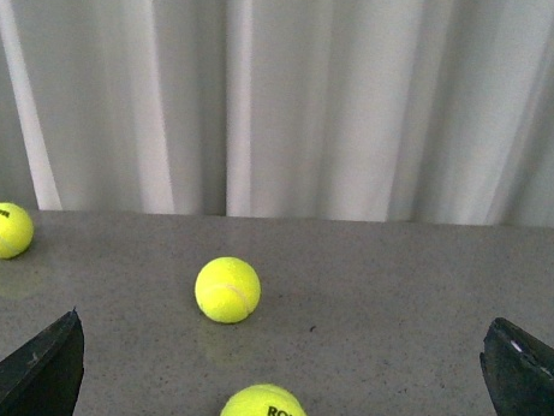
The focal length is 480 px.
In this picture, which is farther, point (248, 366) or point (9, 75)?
point (9, 75)

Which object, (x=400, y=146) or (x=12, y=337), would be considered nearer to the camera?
(x=12, y=337)

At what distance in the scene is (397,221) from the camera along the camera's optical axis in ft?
2.35

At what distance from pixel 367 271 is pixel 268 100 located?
0.809 feet

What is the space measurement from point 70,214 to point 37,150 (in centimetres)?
10.2

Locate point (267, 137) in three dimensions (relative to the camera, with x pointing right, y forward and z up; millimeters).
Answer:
(-14, 641, 93)

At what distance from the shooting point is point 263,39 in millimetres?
569

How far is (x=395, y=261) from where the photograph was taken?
2.028 ft

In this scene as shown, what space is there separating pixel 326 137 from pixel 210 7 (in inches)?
9.05

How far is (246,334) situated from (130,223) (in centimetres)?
27.4

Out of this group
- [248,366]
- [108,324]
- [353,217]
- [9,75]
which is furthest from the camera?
[353,217]

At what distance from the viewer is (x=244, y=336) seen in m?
0.48

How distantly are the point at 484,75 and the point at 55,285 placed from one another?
0.58m

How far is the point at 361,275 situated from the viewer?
587mm

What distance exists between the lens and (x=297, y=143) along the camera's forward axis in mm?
673

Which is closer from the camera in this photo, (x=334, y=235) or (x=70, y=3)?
(x=70, y=3)

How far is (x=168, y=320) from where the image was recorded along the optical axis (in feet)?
1.62

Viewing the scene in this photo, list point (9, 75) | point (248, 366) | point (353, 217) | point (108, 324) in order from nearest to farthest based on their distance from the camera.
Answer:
point (248, 366), point (108, 324), point (9, 75), point (353, 217)

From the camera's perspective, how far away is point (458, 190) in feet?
2.34

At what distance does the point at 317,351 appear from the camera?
1.543 ft

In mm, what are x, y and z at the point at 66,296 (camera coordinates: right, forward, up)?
(-237, 518, -100)

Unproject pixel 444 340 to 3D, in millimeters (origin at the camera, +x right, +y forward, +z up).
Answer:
(169, 497, -136)

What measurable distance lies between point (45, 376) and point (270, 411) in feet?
0.91
